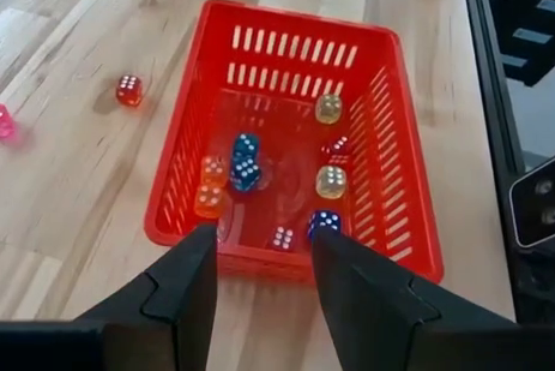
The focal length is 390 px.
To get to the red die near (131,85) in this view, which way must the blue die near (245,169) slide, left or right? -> Left
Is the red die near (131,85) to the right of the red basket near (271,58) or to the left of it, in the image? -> Left
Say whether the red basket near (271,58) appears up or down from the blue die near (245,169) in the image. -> Up
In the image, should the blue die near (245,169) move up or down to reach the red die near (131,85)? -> Up
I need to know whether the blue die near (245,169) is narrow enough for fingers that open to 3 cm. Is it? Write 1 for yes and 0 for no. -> 1
